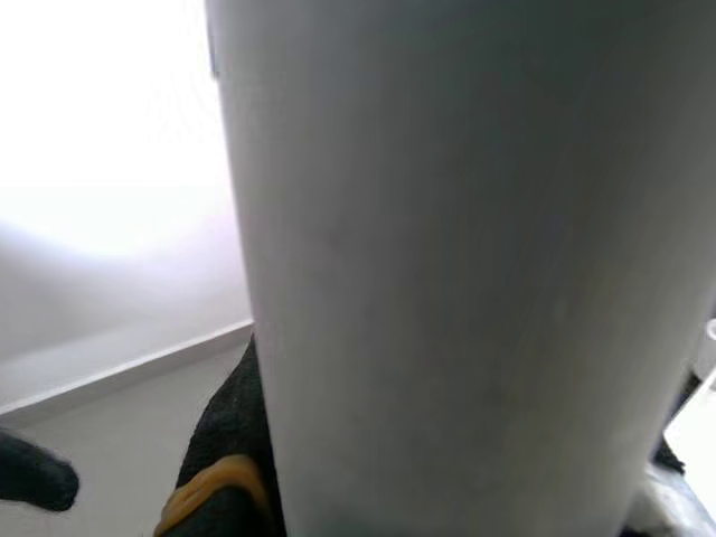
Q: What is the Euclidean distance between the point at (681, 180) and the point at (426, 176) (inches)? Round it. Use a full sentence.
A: Taking depth into account, the point at (681, 180) and the point at (426, 176) are 1 inch apart.
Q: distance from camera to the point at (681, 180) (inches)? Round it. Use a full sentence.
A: The point at (681, 180) lies at roughly 2 inches from the camera.
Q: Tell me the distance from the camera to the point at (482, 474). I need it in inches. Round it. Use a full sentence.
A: The photo places the point at (482, 474) at a depth of 2 inches.
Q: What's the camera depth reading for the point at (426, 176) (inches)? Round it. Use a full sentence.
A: From the lens, the point at (426, 176) is about 2 inches away.
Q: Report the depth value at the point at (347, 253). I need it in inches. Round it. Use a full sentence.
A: The z-distance from the camera to the point at (347, 253) is 2 inches.
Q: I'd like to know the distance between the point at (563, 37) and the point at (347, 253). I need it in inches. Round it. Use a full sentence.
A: Measured in 3D, the distance from the point at (563, 37) to the point at (347, 253) is 1 inch.
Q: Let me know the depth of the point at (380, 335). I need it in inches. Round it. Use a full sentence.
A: The z-distance from the camera to the point at (380, 335) is 2 inches.
